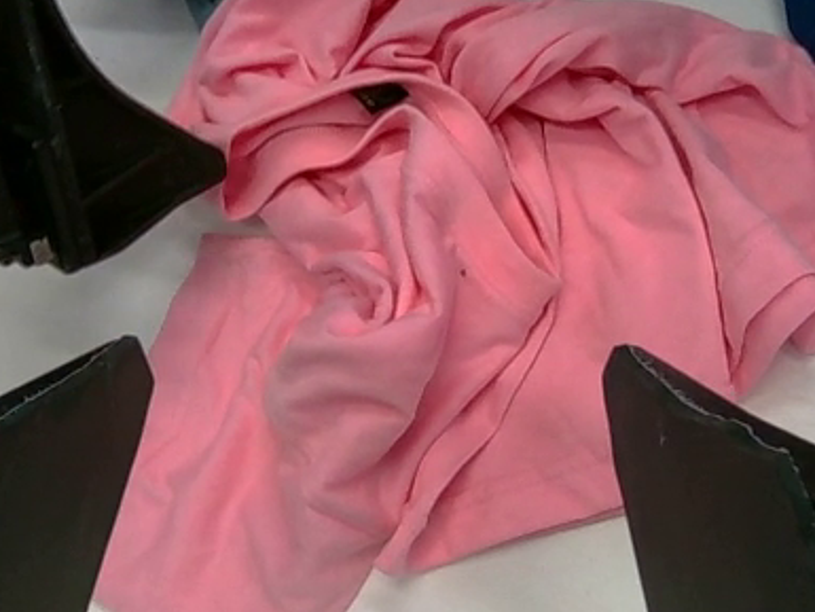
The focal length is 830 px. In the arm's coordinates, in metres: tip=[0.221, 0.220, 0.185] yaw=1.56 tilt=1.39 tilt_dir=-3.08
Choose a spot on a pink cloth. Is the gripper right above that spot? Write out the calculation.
Pink cloth: at (593, 176)
Spot straight below the gripper: (558, 532)
Error right in the image ~ 0.027 m
Error up in the image ~ 0.130 m
Image right, in the arm's axes = (cos(yaw), sin(yaw)) = (cos(1.56), sin(1.56)) = (0.011, 1.000)
Image up, in the arm's axes = (-sin(yaw), cos(yaw)) = (-1.000, 0.011)
Move = error right * image right + error up * image up = 0.027 * (0.011, 1.000) + 0.130 * (-1.000, 0.011) = (-0.130, 0.028) m
New position = tip + move = (0.221, 0.220) + (-0.130, 0.028) = (0.091, 0.248) m
Distance to move = sqrt((-0.130)**2 + 0.028**2) = 0.133 m
Lined up (within 0.02 m)? 0.133 >= 0.02, so no
